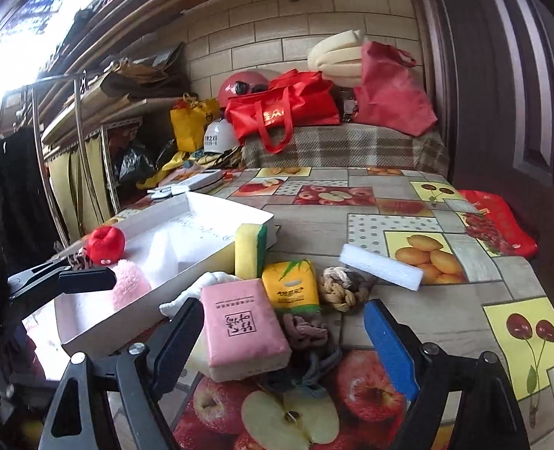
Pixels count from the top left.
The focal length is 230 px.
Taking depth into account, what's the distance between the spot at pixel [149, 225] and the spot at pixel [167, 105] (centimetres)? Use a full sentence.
Measured in 3D, the distance from the spot at pixel [149, 225] to the spot at pixel [167, 105] is 90 cm.
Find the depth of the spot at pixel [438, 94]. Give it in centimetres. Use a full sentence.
The spot at pixel [438, 94] appears at a camera distance of 60 cm.
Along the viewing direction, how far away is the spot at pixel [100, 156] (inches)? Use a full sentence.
The spot at pixel [100, 156] has a depth from the camera of 36 in.
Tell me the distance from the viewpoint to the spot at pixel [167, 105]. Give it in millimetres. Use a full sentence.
The spot at pixel [167, 105] is at a depth of 985 mm.
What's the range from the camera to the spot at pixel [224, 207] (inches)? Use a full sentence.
The spot at pixel [224, 207] lies at roughly 15 in from the camera.
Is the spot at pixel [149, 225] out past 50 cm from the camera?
no
